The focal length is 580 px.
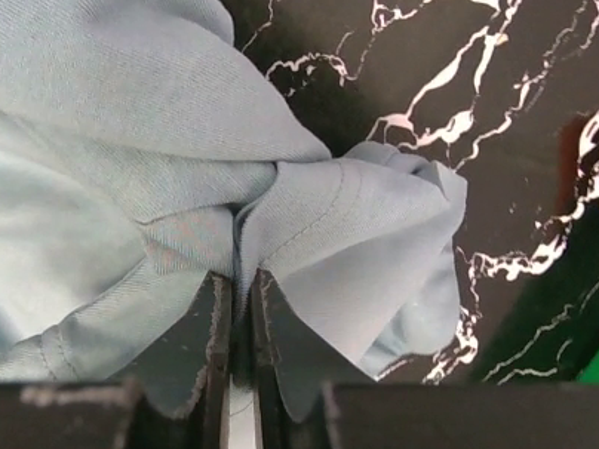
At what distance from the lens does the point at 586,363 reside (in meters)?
0.40

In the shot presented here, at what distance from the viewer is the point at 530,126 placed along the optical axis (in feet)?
1.08

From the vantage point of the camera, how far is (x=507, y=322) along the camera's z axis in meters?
0.37

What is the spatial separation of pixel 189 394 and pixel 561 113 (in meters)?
0.32

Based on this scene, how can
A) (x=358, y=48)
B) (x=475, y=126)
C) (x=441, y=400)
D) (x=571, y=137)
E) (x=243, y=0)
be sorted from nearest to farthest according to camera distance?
(x=441, y=400)
(x=243, y=0)
(x=358, y=48)
(x=475, y=126)
(x=571, y=137)

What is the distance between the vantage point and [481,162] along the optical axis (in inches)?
12.83

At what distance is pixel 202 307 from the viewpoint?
0.371 feet

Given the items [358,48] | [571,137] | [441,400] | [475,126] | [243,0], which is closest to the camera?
[441,400]

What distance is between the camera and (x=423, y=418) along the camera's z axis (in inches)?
1.35

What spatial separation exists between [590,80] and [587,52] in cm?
1.6

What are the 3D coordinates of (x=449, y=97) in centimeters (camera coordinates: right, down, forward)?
(7.7, -6.6, 30.7)

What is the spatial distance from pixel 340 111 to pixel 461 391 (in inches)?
10.31

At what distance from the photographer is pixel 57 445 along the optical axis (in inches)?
1.24

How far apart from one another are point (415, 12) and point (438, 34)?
0.056ft

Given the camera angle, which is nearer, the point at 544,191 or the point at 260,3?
the point at 260,3

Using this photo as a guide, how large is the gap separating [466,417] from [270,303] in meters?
0.08

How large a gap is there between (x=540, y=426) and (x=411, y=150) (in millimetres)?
282

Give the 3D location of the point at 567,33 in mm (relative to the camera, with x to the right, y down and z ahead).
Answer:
(143, -103, 319)

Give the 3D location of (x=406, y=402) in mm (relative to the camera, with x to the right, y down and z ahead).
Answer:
(6, 10, 35)

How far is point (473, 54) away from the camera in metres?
0.30

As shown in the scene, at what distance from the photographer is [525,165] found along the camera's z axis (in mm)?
336

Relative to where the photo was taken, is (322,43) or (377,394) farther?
(322,43)

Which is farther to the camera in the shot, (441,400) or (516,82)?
(516,82)
